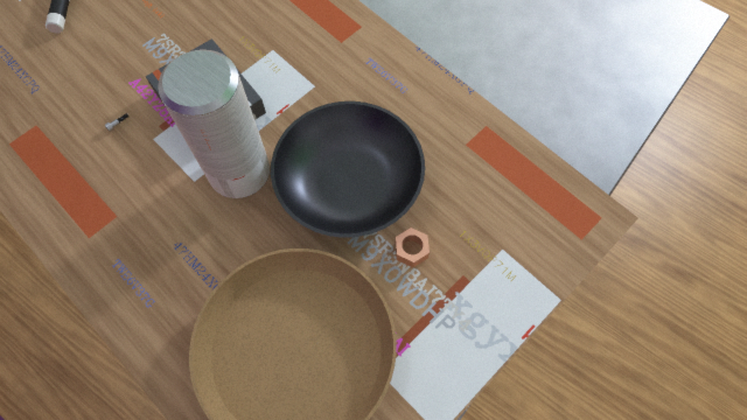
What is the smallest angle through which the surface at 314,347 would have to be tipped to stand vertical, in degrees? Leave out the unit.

90

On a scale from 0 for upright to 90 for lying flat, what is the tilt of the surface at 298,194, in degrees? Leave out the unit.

51

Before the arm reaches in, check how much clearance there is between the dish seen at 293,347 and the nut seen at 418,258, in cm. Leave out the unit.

3.2

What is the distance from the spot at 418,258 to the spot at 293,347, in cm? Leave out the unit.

11.7

